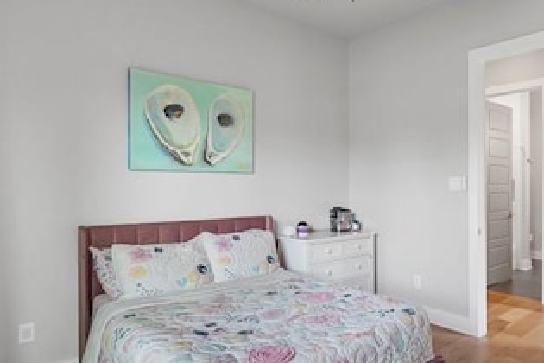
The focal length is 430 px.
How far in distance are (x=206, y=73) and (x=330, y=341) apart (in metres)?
2.52

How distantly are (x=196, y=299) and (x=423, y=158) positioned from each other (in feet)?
7.71

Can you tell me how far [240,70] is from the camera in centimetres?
389

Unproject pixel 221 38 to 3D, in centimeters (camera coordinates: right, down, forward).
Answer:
(-36, -120, 380)

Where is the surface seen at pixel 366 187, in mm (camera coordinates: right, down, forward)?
(1046, 65, 4405)

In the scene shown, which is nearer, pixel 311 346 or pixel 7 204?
pixel 311 346

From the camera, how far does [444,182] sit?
360 centimetres

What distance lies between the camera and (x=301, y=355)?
5.96 feet

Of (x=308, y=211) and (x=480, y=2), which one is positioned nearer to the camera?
(x=480, y=2)

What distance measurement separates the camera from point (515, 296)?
14.4 feet

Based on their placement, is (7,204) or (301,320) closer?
(301,320)

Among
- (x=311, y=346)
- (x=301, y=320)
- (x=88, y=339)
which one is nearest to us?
(x=311, y=346)

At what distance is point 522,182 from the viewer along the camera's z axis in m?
5.88

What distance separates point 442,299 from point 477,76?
200cm

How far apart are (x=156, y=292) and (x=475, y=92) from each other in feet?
9.47

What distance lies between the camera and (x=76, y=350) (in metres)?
3.16

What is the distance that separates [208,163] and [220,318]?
159cm

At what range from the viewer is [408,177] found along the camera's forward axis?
12.9 ft

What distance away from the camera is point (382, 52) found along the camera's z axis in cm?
424

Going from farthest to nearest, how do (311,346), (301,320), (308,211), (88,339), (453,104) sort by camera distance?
1. (308,211)
2. (453,104)
3. (88,339)
4. (301,320)
5. (311,346)

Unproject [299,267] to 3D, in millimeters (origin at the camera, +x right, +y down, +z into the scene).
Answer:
(284, 753, 3747)

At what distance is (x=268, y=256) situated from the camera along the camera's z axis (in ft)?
11.3

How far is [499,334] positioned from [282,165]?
8.17 ft
